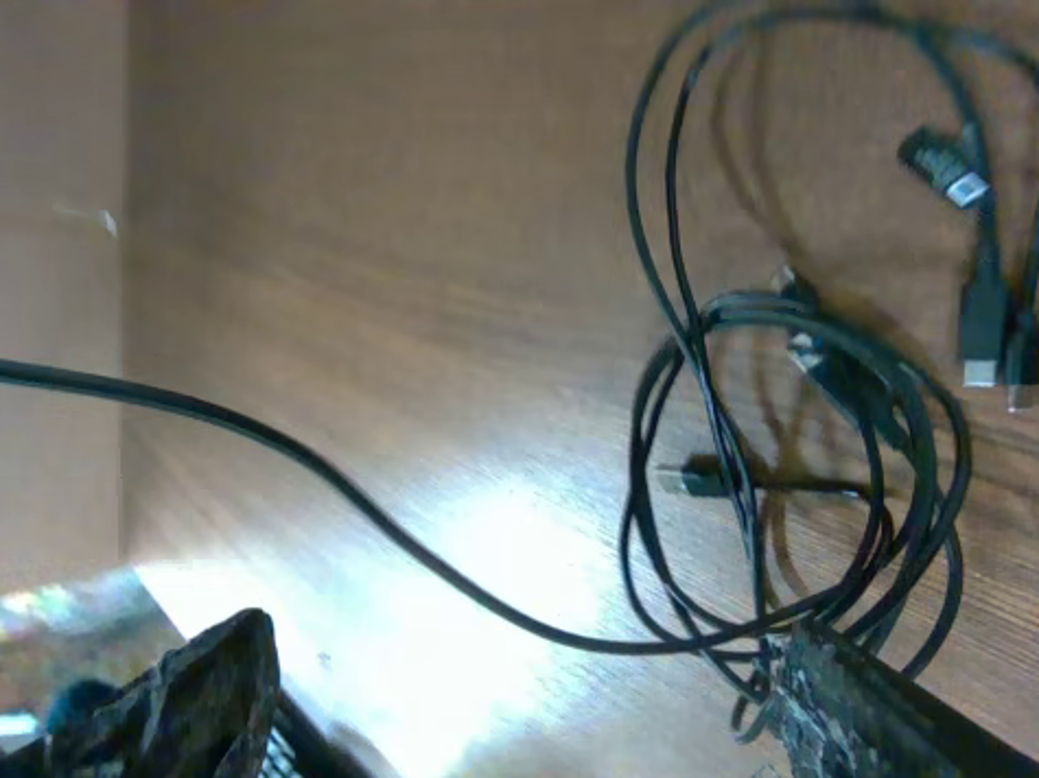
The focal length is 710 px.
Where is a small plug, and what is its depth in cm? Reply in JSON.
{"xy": [1026, 337], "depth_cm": 19.8}
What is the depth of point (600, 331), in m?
0.307
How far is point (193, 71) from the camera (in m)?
0.588
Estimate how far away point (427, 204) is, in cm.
38.4
